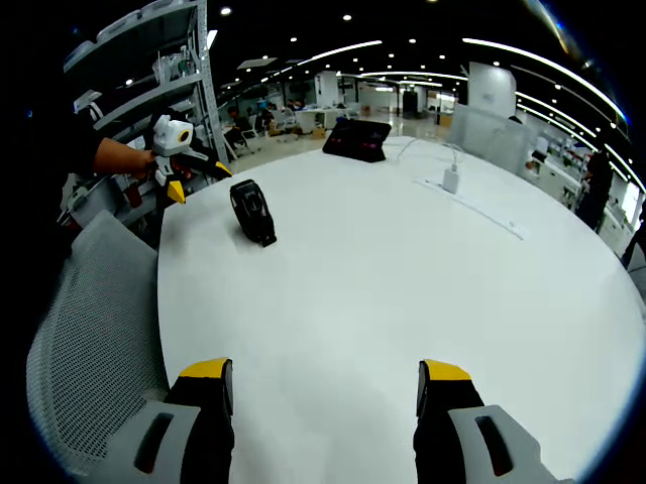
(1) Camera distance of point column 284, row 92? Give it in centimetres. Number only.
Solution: 447.5
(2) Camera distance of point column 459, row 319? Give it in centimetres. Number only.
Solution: 19.0
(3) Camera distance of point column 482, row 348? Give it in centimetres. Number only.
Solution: 16.0
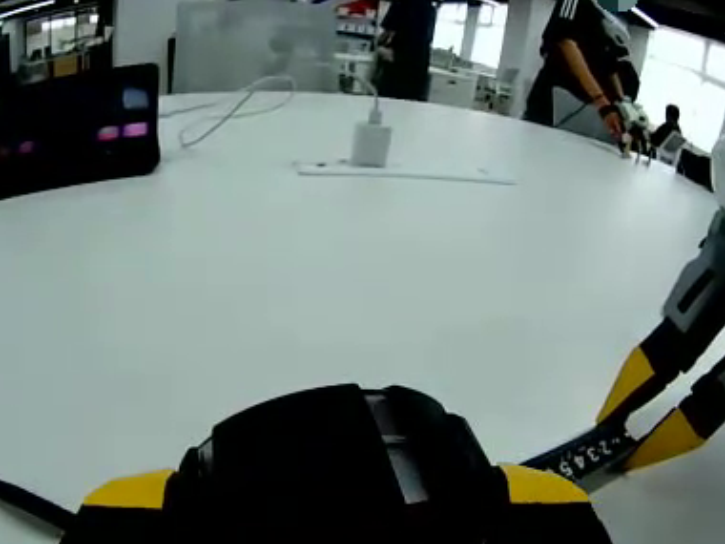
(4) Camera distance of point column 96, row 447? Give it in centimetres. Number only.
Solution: 13.8
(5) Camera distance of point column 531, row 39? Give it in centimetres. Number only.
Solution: 494.9
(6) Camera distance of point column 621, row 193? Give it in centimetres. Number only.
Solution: 65.8
